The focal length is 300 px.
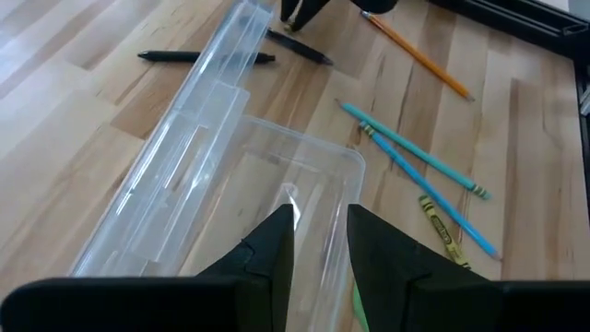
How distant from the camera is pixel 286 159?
0.292 metres

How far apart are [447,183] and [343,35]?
8.77 inches

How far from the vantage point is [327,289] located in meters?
0.246

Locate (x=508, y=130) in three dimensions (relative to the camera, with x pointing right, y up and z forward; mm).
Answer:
(253, 45, 354)

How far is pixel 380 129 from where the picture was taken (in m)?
0.320

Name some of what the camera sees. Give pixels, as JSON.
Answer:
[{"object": "clear shallow plastic supply box", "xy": [304, 193]}]

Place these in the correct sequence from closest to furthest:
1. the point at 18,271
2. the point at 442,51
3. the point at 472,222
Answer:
the point at 18,271 < the point at 472,222 < the point at 442,51

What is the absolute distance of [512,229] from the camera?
296mm

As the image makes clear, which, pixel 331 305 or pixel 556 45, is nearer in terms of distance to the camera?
pixel 331 305

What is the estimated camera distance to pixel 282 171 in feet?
0.935

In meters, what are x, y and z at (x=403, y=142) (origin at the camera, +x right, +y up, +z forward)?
(0.113, 0.028, 0.316)

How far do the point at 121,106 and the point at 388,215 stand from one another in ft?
0.912

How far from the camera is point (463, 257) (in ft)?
0.891

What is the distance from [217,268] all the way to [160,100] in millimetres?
278

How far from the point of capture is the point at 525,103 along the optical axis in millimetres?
380

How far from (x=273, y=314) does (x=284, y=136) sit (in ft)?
0.805

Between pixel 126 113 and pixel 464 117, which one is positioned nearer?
pixel 126 113

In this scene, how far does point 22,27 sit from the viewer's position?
308 millimetres
